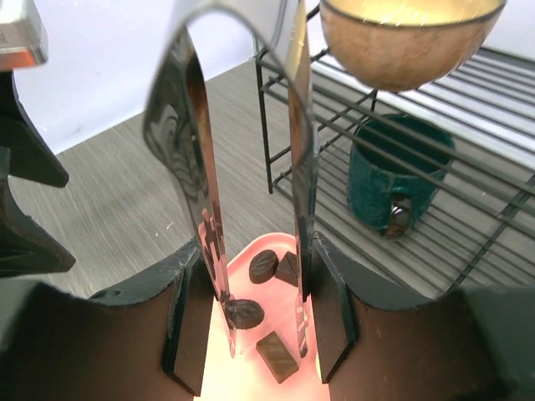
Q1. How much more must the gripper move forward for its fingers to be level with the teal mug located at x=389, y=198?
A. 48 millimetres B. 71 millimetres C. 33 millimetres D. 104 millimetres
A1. D

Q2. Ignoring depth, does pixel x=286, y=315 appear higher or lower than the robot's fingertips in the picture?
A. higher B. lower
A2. B

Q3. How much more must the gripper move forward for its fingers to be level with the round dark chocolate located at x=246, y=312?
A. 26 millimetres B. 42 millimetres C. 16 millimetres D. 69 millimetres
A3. A

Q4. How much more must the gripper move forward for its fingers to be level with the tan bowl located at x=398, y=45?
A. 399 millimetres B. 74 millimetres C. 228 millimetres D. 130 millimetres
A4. D

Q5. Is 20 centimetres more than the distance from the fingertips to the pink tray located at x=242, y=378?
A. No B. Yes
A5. B

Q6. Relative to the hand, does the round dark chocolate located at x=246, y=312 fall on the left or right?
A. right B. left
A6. B

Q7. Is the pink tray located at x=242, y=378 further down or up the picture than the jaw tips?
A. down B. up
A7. A

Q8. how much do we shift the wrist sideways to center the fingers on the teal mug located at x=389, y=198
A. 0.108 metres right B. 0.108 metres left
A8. A

